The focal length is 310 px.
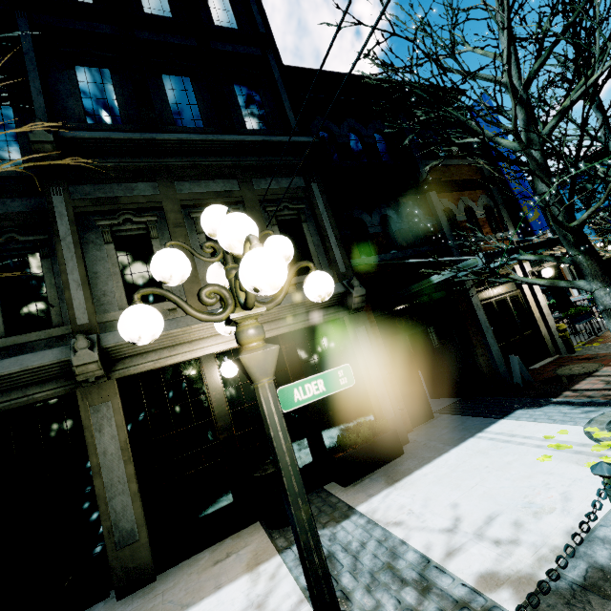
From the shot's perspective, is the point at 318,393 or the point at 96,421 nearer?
the point at 318,393

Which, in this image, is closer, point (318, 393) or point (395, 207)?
point (318, 393)

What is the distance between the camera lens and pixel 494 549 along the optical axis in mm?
3164

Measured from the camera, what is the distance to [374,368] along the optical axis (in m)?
6.78

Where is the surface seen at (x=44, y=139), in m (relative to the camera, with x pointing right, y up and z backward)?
(-4.30, 2.73, -5.04)

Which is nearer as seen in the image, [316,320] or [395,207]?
[316,320]

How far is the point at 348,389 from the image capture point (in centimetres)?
654

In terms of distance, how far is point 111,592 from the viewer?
14.8 ft

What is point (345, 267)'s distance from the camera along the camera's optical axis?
709 centimetres

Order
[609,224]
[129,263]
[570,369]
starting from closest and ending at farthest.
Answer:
1. [129,263]
2. [570,369]
3. [609,224]

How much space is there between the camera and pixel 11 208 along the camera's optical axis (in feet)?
17.2

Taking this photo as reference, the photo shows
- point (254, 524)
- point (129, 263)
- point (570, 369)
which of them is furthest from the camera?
point (570, 369)

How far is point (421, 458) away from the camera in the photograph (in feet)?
18.6

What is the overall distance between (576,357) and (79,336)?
1230 cm

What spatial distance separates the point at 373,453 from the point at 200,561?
3.25 m

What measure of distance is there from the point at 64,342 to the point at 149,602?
402cm

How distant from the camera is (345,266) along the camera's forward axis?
7090 millimetres

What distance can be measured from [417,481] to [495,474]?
114cm

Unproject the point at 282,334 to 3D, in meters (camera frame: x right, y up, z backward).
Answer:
(-0.48, -0.59, -6.22)

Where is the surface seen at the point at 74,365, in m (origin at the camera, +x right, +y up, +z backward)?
(-3.34, -0.87, -4.43)

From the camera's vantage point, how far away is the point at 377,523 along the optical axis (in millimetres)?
4172

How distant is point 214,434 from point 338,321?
337 cm

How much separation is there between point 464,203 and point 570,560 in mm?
9584
